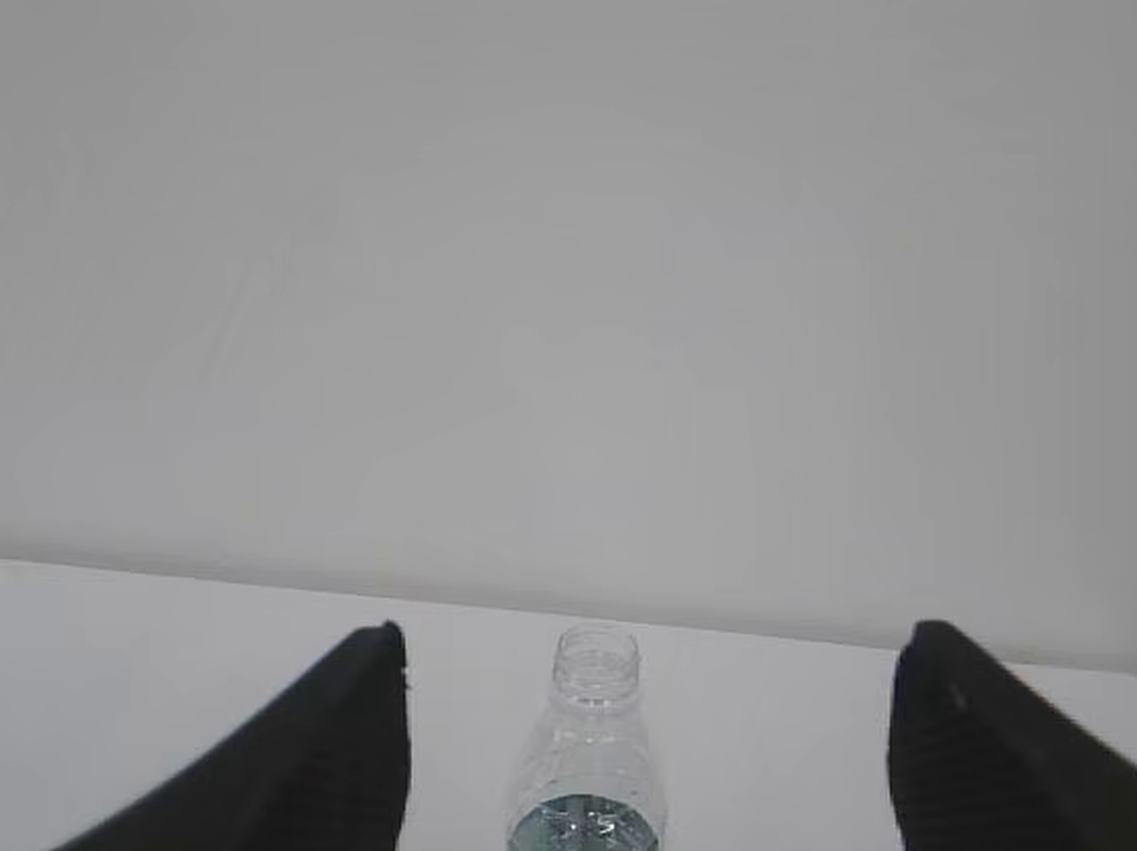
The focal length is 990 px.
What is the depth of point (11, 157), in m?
0.561
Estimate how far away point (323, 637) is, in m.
0.605
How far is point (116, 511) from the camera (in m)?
0.664
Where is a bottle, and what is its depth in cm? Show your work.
Location: (588, 805)
Opposite edges: (509, 796), (663, 802)
Size in pixels = √((663 - 509)² + (802 - 796)²) = 154 px
Actual size ≈ 5.4 cm
Depth = focal length × actual size / size in pixels = 990 × 5.4 / 154 = 34.7 cm
